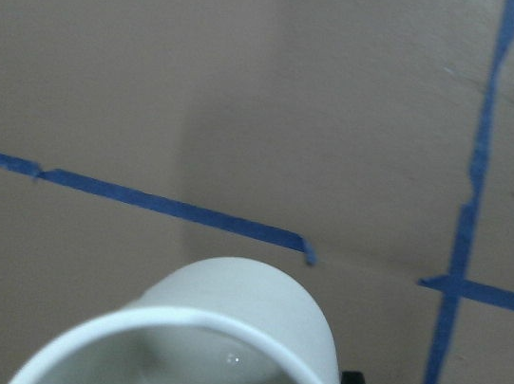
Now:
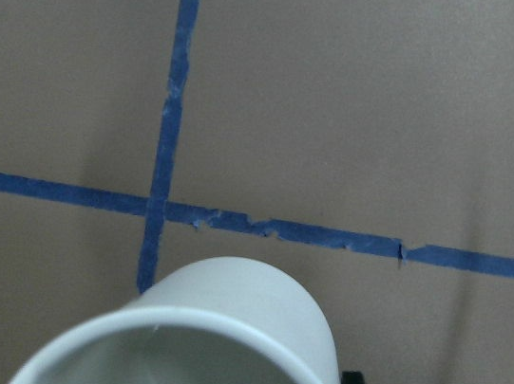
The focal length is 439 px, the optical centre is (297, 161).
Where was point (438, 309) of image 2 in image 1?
[54, 217]
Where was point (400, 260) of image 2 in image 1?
[33, 178]
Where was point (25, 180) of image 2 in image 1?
out of view
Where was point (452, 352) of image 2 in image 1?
[60, 250]
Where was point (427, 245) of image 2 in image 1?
[52, 168]
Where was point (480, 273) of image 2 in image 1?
[86, 192]
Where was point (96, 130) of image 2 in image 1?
out of view
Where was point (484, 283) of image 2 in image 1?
[88, 200]
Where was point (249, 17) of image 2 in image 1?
out of view
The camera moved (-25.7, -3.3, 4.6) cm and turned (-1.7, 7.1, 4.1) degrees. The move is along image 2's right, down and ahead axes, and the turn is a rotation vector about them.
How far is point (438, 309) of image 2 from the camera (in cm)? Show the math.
In image 1: (54, 217)
Lens distortion: small
Without the rotation = (54, 217) rotated by (1.7, -7.1, -4.1) degrees = (-17, 228)
Shift in x = -17 - 438 = -455 px
Pixels from centre = -17 - 297 = -314 px
Depth = (focal length * move right - pixels from centre * move ahead) / shift = (439 * (-25.7) - (-314) * 4.6) / (-455) = (-11282.3 - (-1444.4)) / (-455) = -9837.9 / (-455) = 21.6 cm
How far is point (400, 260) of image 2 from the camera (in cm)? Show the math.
In image 1: (33, 178)
Lens distortion: small
Without the rotation = (33, 178) rotated by (1.7, -7.1, -4.1) degrees = (-45, 188)
Shift in x = -45 - 400 = -445 px
Pixels from centre = -45 - 297 = -342 px
Depth = (focal length * move right - pixels from centre * move ahead) / shift = (439 * (-25.7) - (-342) * 4.6) / (-445) = (-11282.3 - (-1573.2)) / (-445) = -9709.1 / (-445) = 21.8 cm
